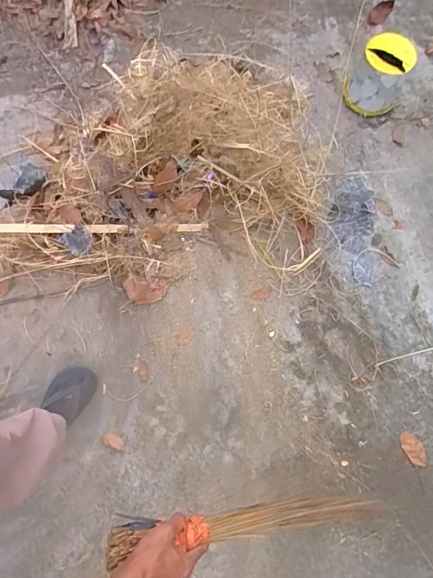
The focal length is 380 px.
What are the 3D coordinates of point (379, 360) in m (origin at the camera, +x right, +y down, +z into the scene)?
(0.432, 0.189, 1.022)

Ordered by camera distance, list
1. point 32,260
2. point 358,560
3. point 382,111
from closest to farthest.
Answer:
point 358,560, point 32,260, point 382,111

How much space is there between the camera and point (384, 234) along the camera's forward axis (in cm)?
110.4

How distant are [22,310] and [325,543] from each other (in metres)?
0.992

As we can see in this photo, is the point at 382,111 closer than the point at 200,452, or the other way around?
the point at 200,452

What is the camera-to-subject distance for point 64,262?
1062 mm

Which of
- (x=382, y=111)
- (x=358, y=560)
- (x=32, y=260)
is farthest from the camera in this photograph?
(x=382, y=111)

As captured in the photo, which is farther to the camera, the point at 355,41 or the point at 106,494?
the point at 355,41

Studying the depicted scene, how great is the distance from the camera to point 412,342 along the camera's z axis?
3.396 ft

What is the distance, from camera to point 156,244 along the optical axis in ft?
3.524

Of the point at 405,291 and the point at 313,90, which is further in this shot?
the point at 313,90

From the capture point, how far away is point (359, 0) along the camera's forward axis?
1.294 m

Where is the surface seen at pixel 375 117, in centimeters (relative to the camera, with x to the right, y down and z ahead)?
(49.3, -53.1, 119.1)

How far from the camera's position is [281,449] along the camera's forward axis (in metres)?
0.981

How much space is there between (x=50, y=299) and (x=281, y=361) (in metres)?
0.660

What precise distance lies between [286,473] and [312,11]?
1433 millimetres

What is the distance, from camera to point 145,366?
1039mm

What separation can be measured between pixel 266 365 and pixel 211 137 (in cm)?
61.9

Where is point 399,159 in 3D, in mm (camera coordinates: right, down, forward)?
(553, -392, 1163)

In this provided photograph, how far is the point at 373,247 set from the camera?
1095 mm

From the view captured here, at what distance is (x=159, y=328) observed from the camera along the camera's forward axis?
3.480 ft

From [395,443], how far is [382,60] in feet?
3.396

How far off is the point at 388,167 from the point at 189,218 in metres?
0.620
